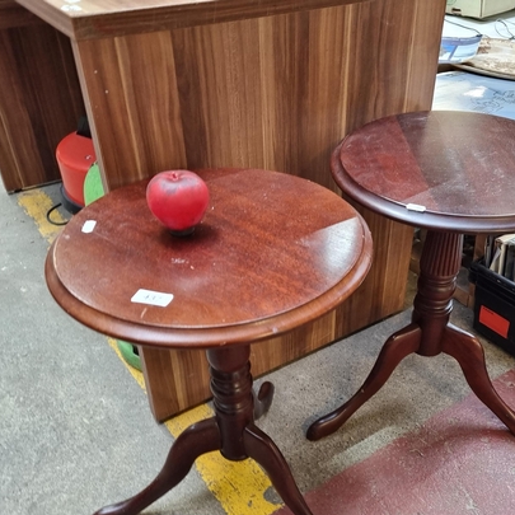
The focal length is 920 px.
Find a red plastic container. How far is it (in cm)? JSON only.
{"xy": [75, 164], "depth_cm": 203.1}
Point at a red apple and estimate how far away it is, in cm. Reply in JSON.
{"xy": [178, 200], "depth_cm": 117.0}
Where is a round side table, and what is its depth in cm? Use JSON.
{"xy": [214, 303], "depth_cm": 112.0}
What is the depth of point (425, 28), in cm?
155.8
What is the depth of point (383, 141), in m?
1.451
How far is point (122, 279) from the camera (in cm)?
115.2
